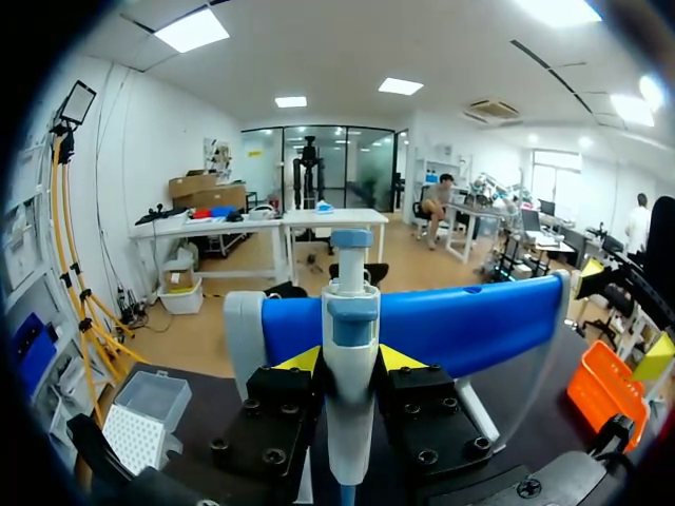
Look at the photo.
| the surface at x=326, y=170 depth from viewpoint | 17 feet |
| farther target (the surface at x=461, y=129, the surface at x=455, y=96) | The surface at x=461, y=129 |
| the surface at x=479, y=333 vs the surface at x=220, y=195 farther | The surface at x=220, y=195 |
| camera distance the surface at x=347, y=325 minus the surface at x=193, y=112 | -7 feet |
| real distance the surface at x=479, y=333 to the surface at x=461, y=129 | 17 feet |
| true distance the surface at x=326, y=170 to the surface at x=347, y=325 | 19 feet |
